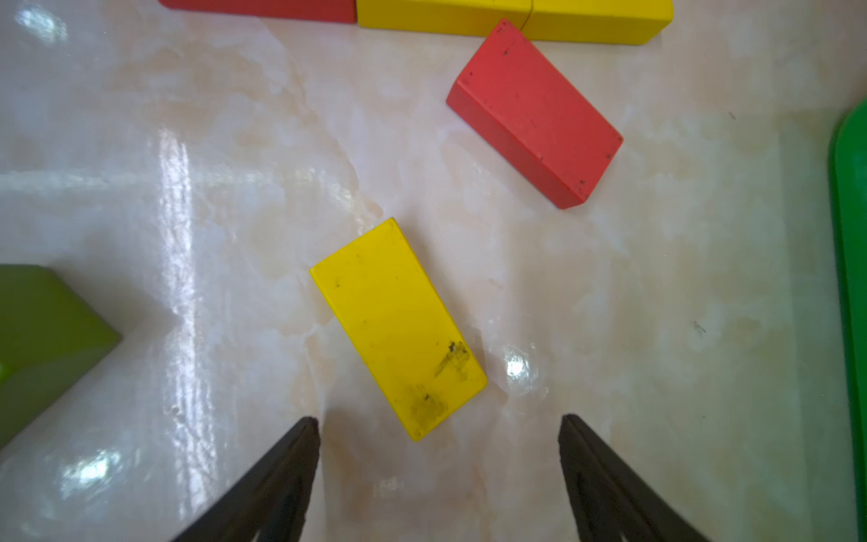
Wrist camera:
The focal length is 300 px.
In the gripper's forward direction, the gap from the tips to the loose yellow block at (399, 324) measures 0.5 inches.
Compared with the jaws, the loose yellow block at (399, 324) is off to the left.
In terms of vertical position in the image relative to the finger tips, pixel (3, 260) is further up.
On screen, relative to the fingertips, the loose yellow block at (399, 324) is higher.
